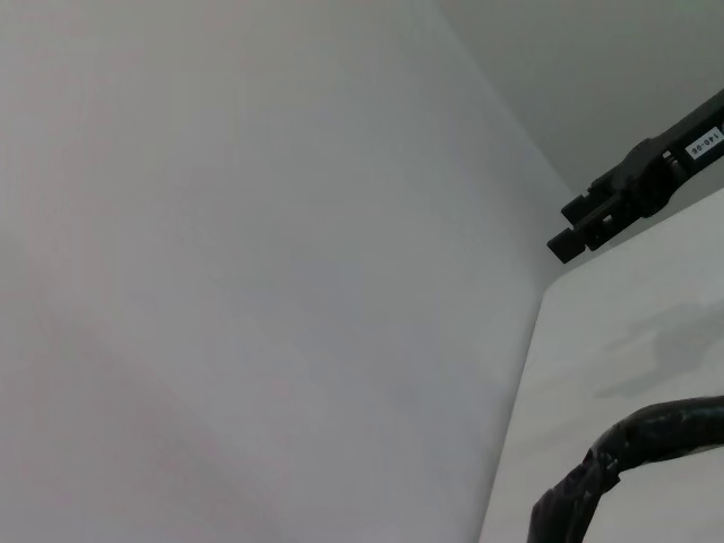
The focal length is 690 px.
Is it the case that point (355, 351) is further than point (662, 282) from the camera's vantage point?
No

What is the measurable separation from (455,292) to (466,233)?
92mm

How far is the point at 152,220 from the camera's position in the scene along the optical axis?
0.42m

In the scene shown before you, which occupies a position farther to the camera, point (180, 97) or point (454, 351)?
point (454, 351)

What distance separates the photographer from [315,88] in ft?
2.01

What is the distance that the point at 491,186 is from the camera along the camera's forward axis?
2.658 ft

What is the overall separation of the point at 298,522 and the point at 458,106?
575mm

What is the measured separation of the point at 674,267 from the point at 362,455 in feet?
1.17

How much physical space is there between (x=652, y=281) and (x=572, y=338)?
0.09m

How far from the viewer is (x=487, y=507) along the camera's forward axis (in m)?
0.54

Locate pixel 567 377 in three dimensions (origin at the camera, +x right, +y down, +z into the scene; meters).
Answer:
(0.185, 0.090, 0.604)

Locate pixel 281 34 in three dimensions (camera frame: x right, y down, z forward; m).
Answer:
(-0.064, -0.210, 0.605)

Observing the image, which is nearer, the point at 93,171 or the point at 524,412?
the point at 93,171

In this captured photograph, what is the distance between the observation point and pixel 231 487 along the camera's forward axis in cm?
37.9

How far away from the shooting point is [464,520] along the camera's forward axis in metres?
0.51

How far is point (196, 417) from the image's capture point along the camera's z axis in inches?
15.01

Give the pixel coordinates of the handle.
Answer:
[646,436]

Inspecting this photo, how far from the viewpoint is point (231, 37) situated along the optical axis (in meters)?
0.55
